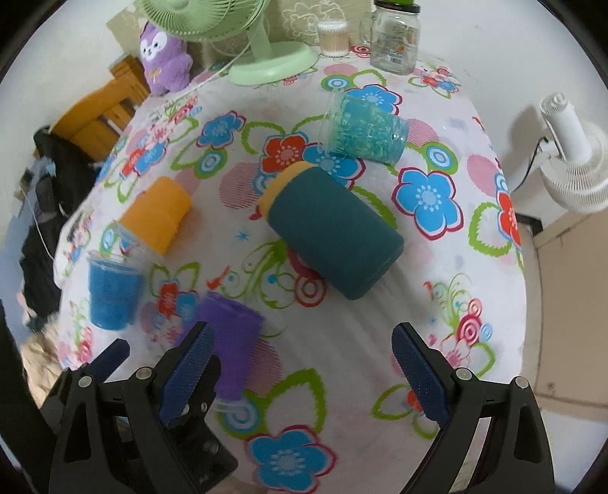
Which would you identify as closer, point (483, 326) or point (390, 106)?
point (483, 326)

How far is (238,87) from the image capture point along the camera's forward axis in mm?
320

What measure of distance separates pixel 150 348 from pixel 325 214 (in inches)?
9.30

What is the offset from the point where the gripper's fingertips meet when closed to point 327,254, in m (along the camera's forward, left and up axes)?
(0.035, -0.017, 0.041)

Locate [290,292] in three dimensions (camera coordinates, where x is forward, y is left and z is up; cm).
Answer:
(20.6, 1.0, -2.9)

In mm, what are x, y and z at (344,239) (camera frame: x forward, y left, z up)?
(158, -29, 14)

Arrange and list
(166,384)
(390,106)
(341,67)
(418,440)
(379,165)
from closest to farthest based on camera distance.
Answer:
(166,384) → (418,440) → (379,165) → (390,106) → (341,67)

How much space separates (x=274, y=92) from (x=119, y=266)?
1.081ft

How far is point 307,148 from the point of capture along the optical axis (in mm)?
250

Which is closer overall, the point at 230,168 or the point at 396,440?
the point at 396,440

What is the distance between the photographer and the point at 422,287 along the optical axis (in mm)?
188

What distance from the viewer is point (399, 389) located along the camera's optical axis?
0.167 metres

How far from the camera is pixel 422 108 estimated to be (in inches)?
9.75

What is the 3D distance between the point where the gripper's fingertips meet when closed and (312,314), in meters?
0.070

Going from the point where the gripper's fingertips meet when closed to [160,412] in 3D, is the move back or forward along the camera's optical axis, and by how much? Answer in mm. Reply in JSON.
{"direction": "back", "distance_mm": 75}

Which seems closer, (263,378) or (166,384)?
(166,384)

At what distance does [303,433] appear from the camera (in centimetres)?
16.7

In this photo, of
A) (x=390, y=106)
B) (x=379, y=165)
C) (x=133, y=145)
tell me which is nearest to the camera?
(x=379, y=165)

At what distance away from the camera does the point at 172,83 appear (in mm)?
342

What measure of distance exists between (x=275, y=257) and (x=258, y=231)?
0.110 ft

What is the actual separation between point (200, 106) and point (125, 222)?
0.278 m

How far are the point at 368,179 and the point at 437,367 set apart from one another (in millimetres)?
199

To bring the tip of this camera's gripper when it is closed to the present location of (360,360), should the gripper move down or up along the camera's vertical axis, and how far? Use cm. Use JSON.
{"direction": "down", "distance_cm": 4.8}

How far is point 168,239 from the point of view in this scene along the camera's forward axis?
0.220 metres

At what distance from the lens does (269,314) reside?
0.204 m

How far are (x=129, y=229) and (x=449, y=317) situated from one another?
30.7 centimetres

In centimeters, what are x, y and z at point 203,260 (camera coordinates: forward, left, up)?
(23.0, 10.3, 0.0)
